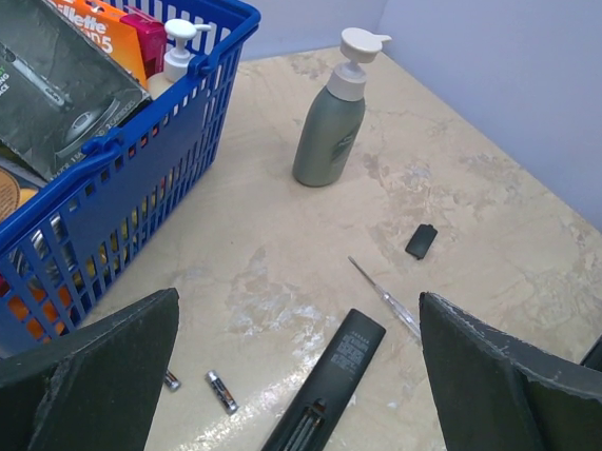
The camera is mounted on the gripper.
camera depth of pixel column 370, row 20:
0.91 m
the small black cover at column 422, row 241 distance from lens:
0.55 m
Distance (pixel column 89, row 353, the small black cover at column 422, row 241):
0.51 m
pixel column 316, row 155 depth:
0.54 m
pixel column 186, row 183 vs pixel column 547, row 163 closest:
pixel column 186, row 183
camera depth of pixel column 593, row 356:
0.50 m
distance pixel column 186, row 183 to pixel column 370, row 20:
0.65 m
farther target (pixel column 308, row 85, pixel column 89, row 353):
pixel column 308, row 85
